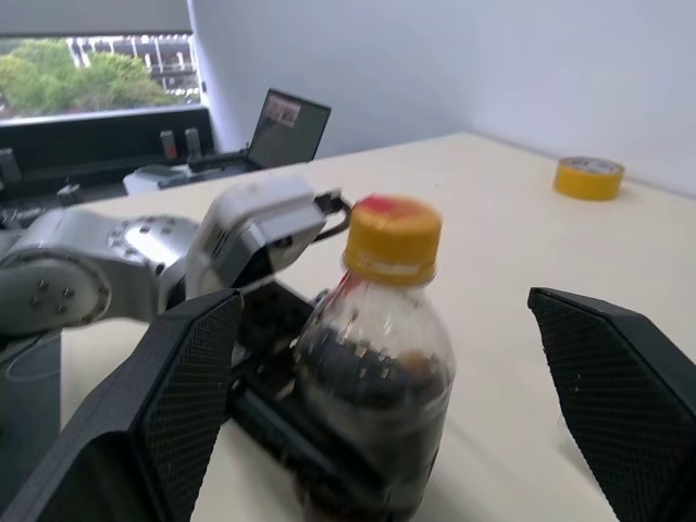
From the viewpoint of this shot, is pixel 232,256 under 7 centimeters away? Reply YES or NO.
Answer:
NO.
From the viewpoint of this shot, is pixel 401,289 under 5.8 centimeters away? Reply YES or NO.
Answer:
NO.
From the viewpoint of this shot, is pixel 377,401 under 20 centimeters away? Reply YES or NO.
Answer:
YES.
